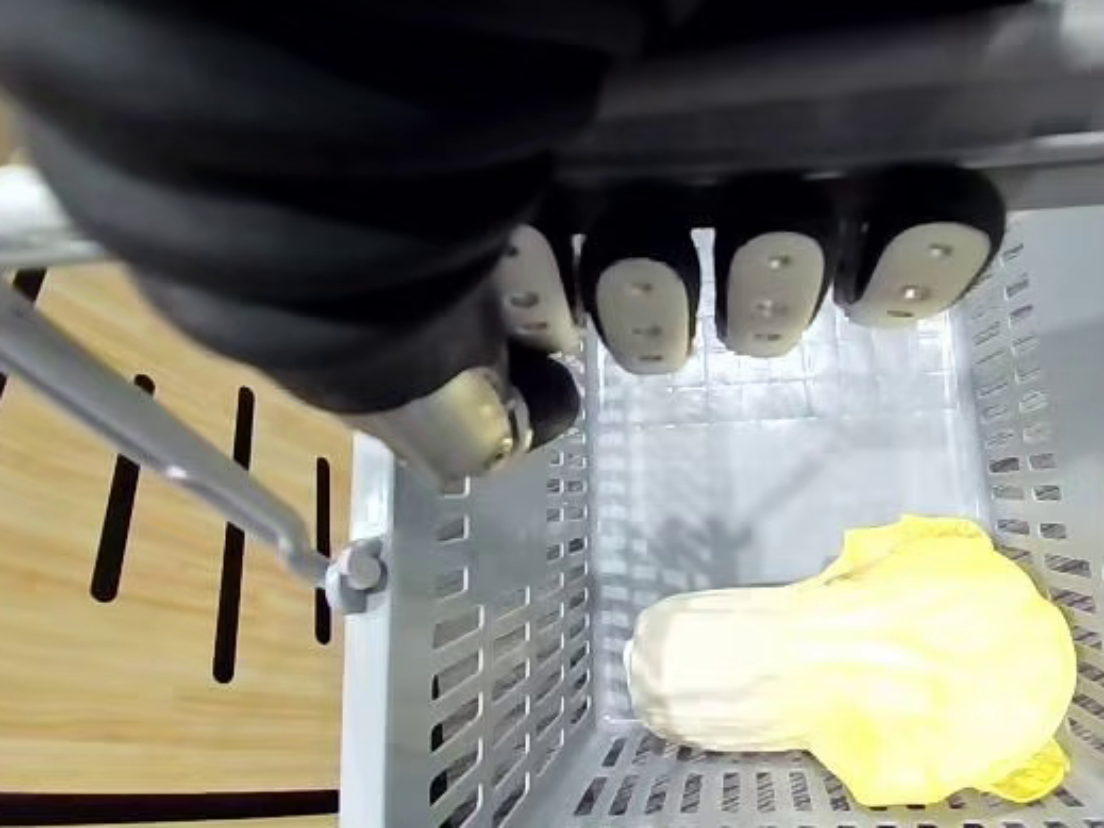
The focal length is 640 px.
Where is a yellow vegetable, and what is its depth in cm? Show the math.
Pixel: (915, 665)
Edges: (628, 668), (1073, 655)
Size in the image = sqrt((1073 - 628)^2 + (668 - 655)^2) = 445 px
True size: about 18.7 cm
Distance = focal length * true size / size in the image = 640 * 18.7 / 445 = 26.9 cm
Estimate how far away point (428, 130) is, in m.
0.048
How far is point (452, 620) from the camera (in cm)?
20.9
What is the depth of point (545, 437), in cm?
11.2
